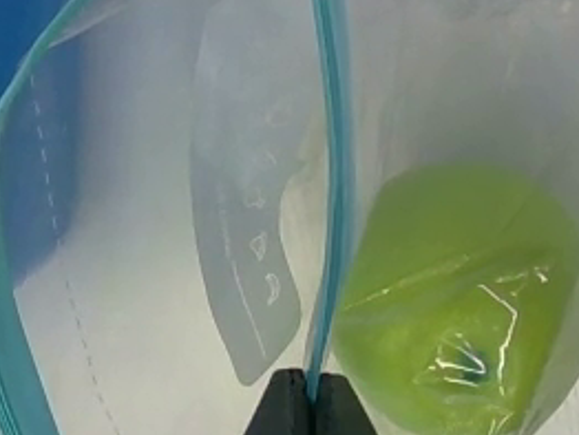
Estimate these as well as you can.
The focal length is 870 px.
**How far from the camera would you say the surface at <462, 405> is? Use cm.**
23.2

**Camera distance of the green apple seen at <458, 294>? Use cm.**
23.4

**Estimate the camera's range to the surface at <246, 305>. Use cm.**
33.0

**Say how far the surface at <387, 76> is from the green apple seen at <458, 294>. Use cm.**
9.0

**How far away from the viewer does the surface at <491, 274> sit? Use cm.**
23.6

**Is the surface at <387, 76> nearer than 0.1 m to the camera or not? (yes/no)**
no

